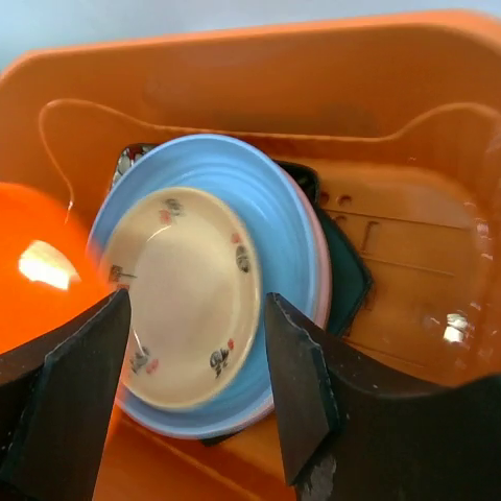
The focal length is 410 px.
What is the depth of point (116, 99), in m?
0.329
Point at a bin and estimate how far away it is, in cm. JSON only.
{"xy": [415, 112], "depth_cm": 21.8}
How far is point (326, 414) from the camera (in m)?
0.074
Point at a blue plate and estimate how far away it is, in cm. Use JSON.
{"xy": [220, 166], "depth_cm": 28.0}
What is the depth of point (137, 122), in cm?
36.4
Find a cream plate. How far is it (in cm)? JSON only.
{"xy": [182, 253], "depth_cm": 29.6}
